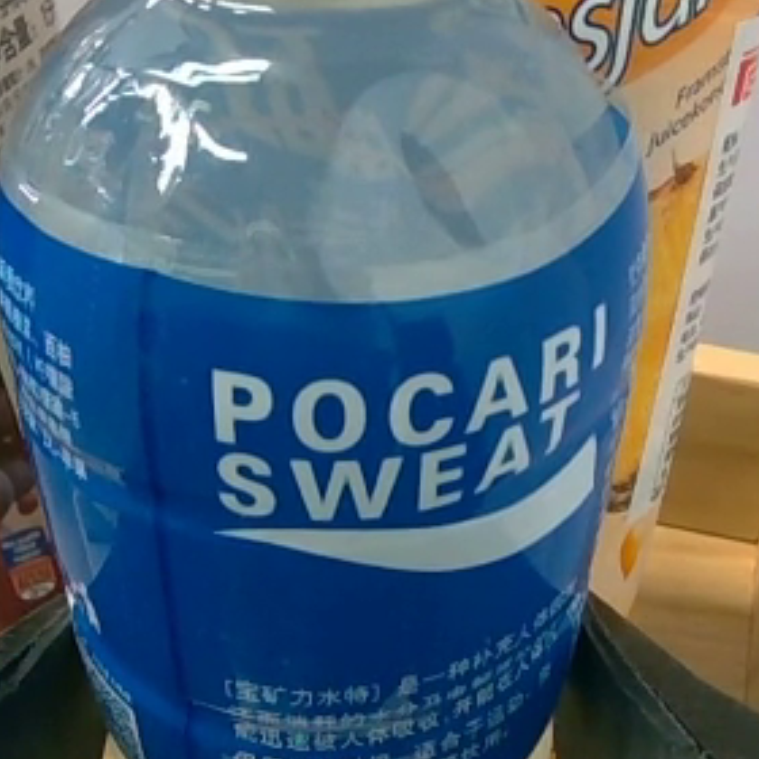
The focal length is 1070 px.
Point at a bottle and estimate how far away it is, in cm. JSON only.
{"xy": [323, 193], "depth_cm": 8.0}
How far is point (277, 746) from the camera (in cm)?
10.8
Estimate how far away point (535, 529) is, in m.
0.10
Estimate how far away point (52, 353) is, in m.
0.09
